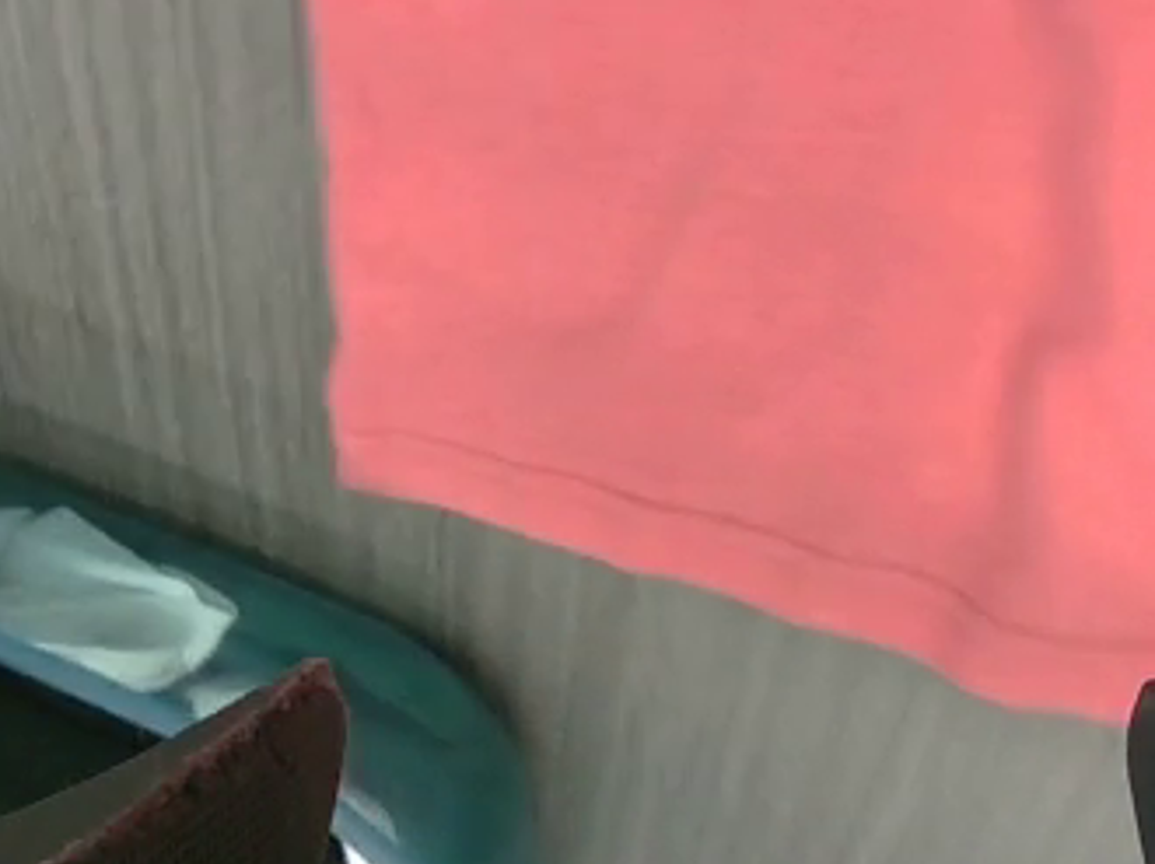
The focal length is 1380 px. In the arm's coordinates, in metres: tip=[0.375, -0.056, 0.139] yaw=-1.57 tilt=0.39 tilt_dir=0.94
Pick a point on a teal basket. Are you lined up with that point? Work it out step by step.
Teal basket: at (456, 816)
Where the gripper would land: (974, 235)
Offset right in the image ≈ -0.105 m
Offset up in the image ≈ -0.151 m
Image right, in the arm's axes = (cos(yaw), sin(yaw)) = (cos(-1.57), sin(-1.57)) = (0.001, -1.000)
Image up, in the arm's axes = (-sin(yaw), cos(yaw)) = (1.000, 0.001)
Move = offset right * image right + offset up * image up = -0.105 * (0.001, -1.000) + (-0.151) * (1.000, 0.001) = (-0.151, 0.105) m
Target = tip + move = (0.375, -0.056) + (-0.151, 0.105) = (0.224, 0.049) m
Distance to move = sqrt((-0.151)^2 + 0.105^2) = 0.184 m
Lined up (within 0.02 m)? 0.184 >= 0.02, so no
